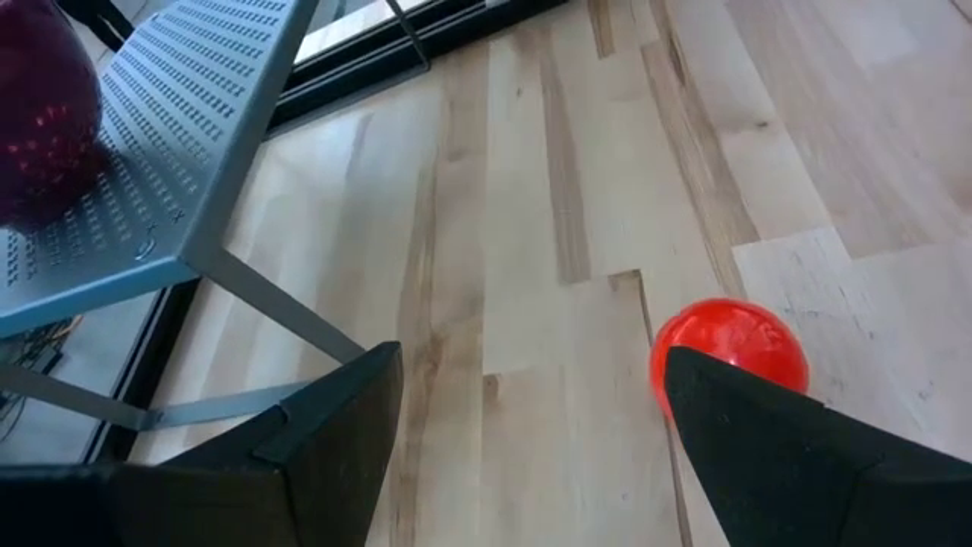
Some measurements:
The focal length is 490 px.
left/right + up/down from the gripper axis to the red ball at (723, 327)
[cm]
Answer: Right: 7.4 centimeters and down: 2.2 centimeters.
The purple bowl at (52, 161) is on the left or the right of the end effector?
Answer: Left.
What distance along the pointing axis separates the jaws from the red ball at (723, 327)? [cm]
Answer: Approximately 6.4 centimeters.
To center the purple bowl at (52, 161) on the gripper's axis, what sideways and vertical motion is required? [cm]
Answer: Left: 21.4 centimeters and up: 2.9 centimeters.
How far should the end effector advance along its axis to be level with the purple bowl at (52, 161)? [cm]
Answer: Approximately 13.3 centimeters.
